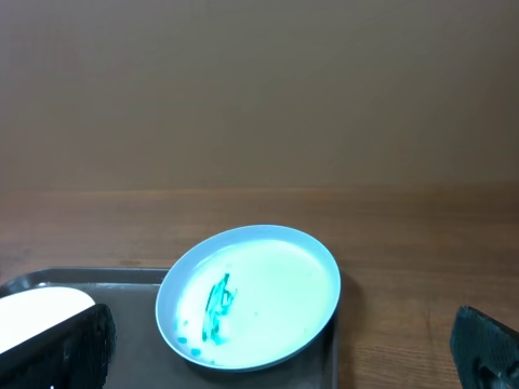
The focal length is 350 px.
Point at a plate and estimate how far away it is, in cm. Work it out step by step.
Location: (249, 295)
Endpoints: (164, 340), (332, 256)
Size in pixels = √((332 − 164)² + (340 − 256)²) = 188 px
Real size ≈ 17.7 cm
Depth = focal length × real size ÷ size in pixels = 350 × 17.7 ÷ 188 = 33.0 cm
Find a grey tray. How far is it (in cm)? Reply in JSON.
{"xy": [148, 366], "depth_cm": 30.6}
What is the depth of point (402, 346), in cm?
30.2
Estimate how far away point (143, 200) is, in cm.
64.8
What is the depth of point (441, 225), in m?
0.467
